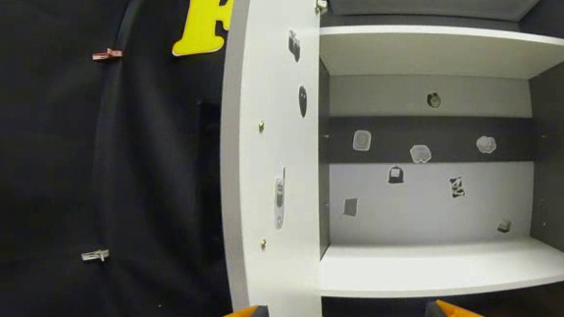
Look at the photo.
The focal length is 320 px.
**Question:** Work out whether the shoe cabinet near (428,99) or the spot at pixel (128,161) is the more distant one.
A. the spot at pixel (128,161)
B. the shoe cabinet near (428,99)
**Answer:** A. the spot at pixel (128,161)

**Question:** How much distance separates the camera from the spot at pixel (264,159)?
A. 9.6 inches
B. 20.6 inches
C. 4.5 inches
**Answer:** A. 9.6 inches

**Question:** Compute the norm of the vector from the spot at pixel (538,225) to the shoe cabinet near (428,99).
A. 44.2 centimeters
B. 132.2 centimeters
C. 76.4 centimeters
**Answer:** A. 44.2 centimeters

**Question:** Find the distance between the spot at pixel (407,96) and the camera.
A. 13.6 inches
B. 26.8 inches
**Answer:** B. 26.8 inches

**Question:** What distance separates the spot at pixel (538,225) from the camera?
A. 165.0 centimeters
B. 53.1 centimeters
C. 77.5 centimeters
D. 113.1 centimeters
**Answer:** B. 53.1 centimeters

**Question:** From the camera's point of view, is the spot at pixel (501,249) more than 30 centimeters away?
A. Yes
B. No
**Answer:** A. Yes

